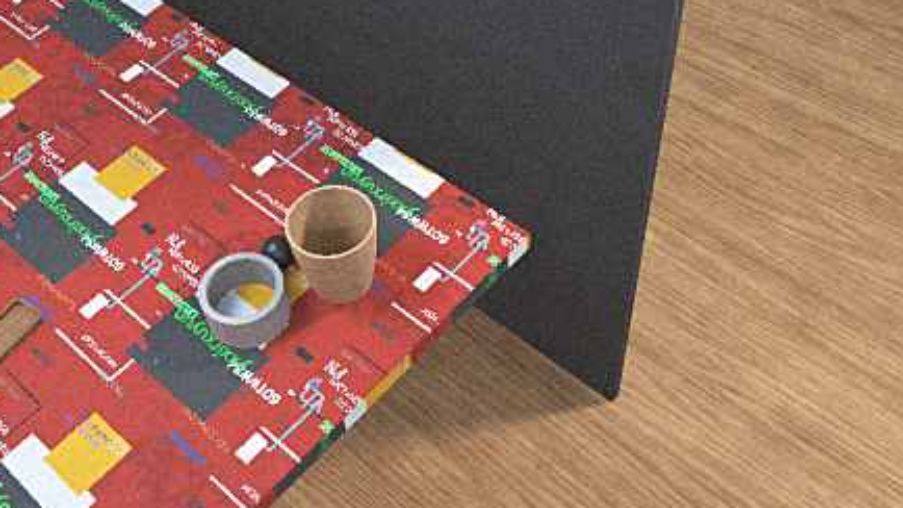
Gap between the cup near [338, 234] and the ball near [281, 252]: 16 millimeters
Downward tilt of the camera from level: 54 deg
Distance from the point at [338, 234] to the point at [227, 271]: 128 millimeters
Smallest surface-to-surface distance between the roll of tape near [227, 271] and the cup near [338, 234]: 20 millimeters
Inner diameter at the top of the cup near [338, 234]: 89 millimeters
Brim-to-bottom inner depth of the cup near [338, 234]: 98 millimeters
